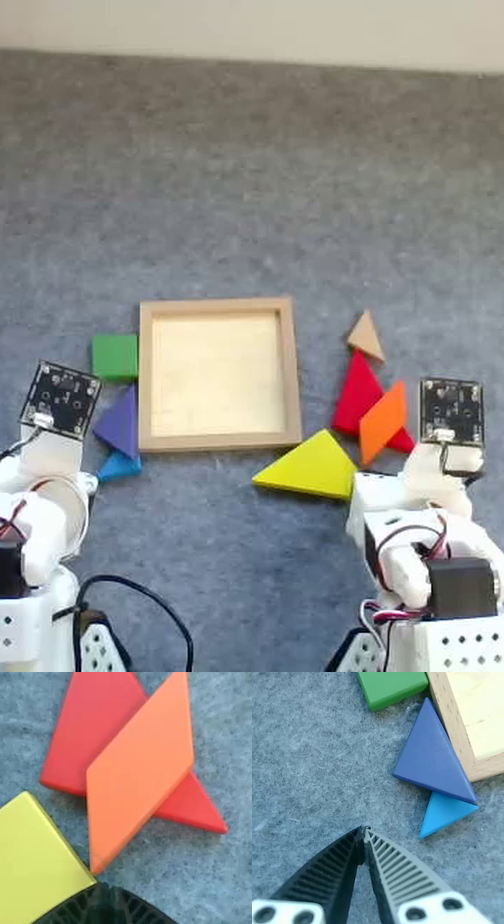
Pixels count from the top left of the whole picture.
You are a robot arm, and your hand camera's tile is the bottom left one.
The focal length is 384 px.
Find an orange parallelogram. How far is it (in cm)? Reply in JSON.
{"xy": [139, 770], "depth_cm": 12.6}
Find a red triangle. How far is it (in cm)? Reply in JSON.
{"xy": [94, 711], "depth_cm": 13.9}
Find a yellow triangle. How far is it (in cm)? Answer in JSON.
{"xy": [0, 873], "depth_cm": 13.3}
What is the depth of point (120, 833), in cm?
12.3
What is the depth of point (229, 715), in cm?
14.4
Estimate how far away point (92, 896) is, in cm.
11.6
